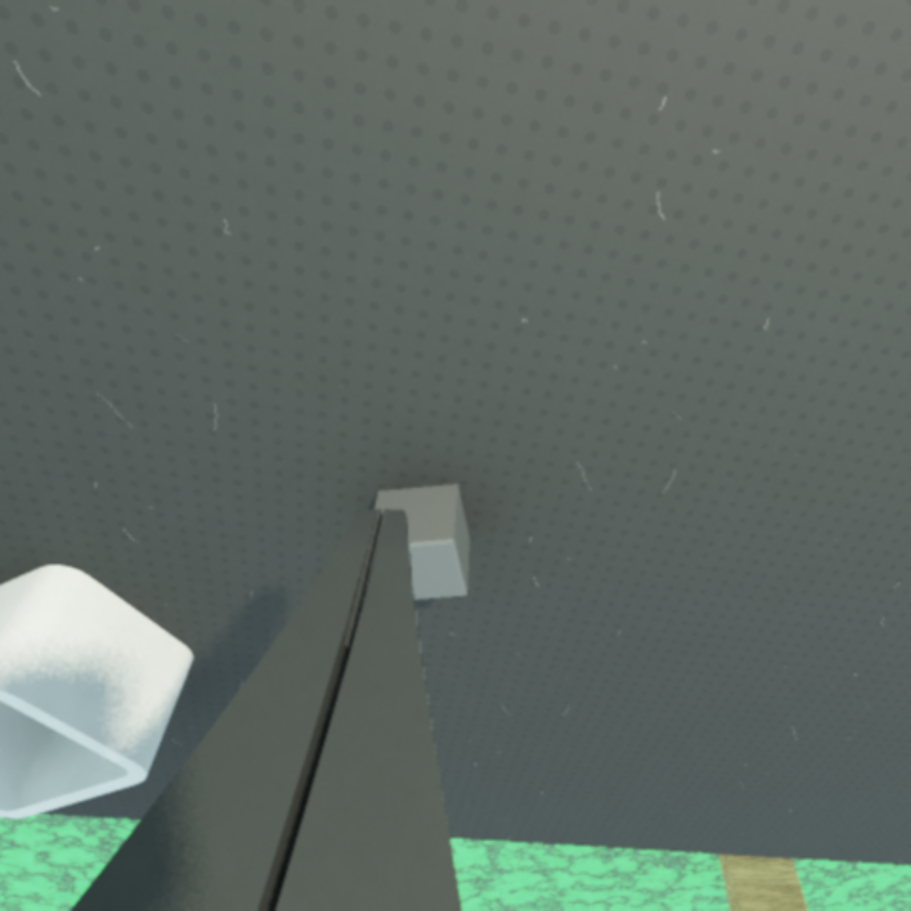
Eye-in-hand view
What is the lateral distance, with direction, from the gripper tips to the bin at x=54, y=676? Round it. Tell me briefly.

Best guess: 16 cm left.

What is the lateral distance, with direction, from the gripper tips to the point at x=283, y=448? Round it. Tell me briefly.

Best guess: 6 cm left.

aligned with the block within 4 cm? Answer yes or no.

no

Figure out the distance from the fingertips to the point at x=395, y=93. Round it. Tell me briefly.

12 cm away.

